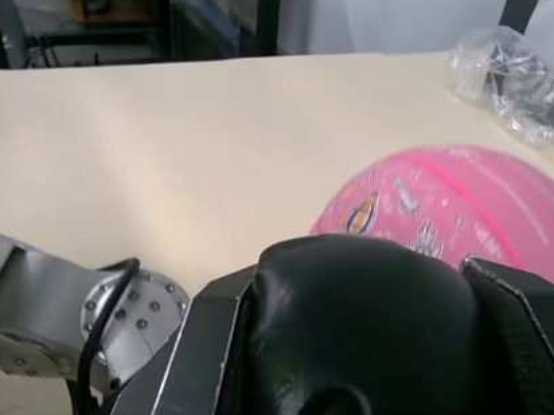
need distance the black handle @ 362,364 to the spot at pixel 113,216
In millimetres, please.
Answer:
450 millimeters.
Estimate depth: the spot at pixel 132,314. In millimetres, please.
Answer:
272 millimeters.
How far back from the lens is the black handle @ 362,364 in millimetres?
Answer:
65 millimeters.
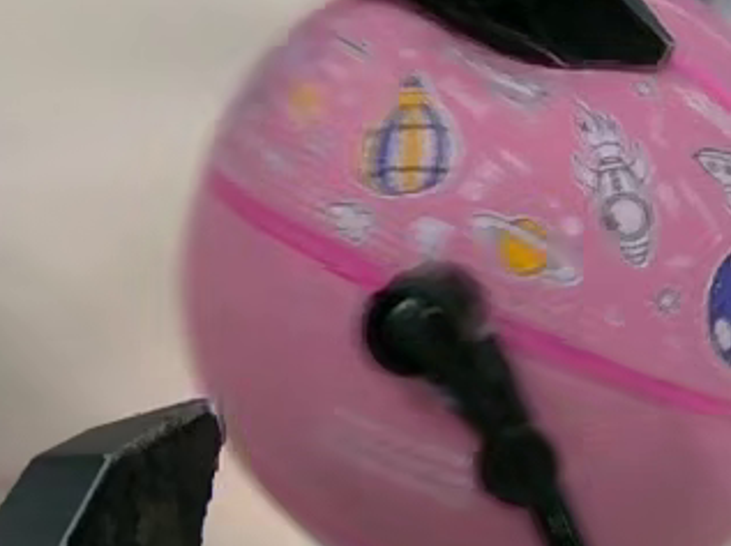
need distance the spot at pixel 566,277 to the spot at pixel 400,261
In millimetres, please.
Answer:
35 millimeters.
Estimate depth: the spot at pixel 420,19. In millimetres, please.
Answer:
206 millimeters.
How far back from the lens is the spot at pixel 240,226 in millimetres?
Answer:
208 millimeters.
